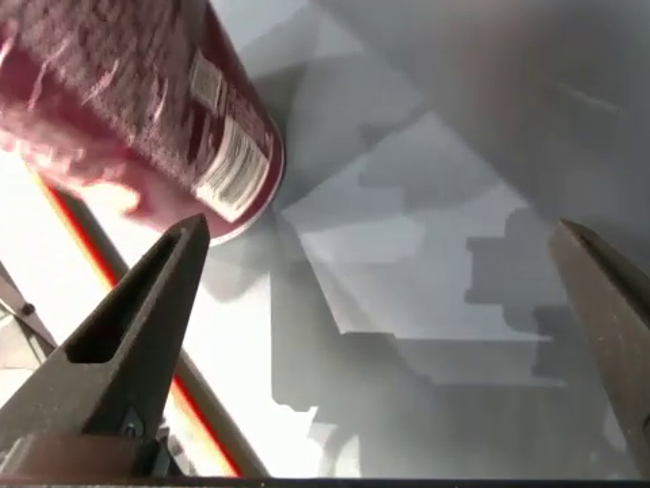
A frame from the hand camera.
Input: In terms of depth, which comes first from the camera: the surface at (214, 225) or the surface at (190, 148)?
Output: surface at (190, 148)
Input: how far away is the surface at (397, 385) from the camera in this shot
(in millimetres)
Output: 159
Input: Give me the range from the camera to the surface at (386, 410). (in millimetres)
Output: 157
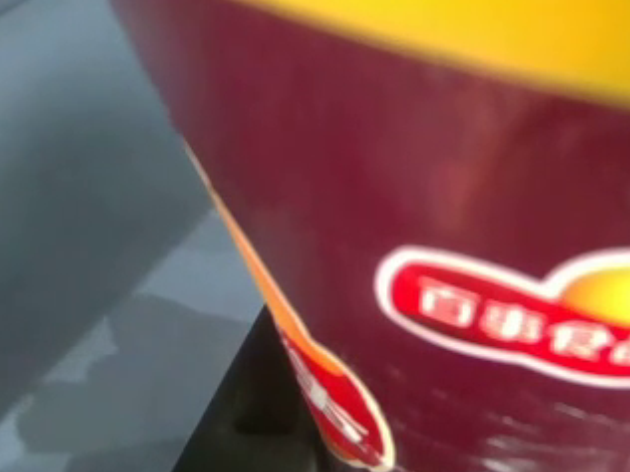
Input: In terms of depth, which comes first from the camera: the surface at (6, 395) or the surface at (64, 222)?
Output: surface at (6, 395)
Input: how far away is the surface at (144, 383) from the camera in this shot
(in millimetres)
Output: 247
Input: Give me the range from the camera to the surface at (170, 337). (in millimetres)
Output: 257
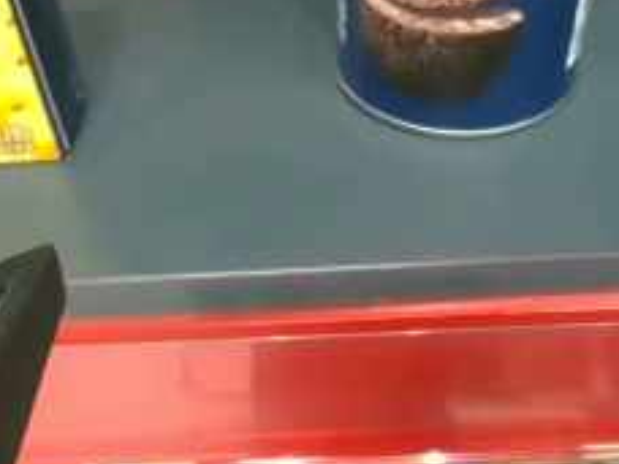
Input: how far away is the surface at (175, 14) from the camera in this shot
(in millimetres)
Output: 288
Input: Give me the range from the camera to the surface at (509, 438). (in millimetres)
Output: 217
